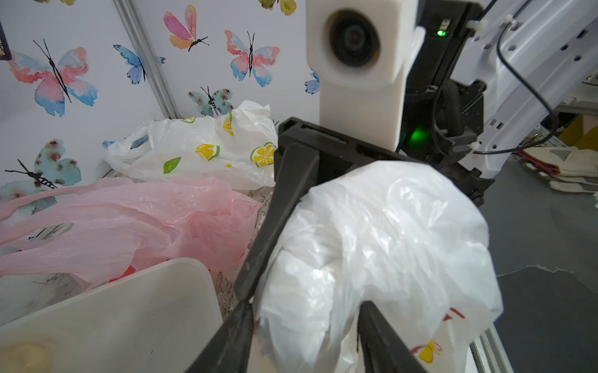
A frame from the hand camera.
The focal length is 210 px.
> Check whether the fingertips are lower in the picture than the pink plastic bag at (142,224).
Yes
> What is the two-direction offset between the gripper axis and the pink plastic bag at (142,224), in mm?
Left 208 mm / down 73 mm
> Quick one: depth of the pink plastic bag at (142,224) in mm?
Roughly 273 mm
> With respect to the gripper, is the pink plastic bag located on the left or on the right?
Left
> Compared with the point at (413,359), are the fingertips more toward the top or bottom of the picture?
Top
